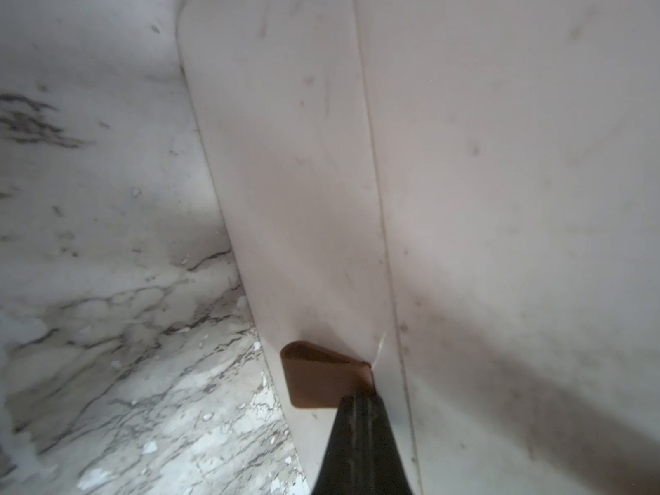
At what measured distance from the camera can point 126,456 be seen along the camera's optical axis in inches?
3.83

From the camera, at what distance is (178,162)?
0.350 ft

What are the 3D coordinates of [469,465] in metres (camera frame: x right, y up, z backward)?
(0.039, -0.057, -0.072)

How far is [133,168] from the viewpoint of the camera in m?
0.097

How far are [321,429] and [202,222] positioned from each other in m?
0.096

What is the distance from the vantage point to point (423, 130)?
52mm

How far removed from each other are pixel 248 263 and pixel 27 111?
70 millimetres

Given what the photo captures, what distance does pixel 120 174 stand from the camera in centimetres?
9.5

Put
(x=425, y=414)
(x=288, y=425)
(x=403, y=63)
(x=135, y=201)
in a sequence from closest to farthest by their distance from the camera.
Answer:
1. (x=403, y=63)
2. (x=425, y=414)
3. (x=135, y=201)
4. (x=288, y=425)

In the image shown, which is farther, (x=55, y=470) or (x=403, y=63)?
(x=55, y=470)

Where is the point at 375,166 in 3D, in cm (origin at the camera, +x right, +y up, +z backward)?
(1.1, 1.7, -6.2)

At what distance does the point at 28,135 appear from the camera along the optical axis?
81 mm

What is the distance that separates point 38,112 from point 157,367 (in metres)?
0.078

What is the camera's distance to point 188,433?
0.365 ft

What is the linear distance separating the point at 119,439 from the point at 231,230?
74 mm

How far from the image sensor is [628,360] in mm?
41

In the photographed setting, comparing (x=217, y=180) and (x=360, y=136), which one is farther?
(x=217, y=180)

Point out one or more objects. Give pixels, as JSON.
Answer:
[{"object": "shut white drawer", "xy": [300, 214]}]
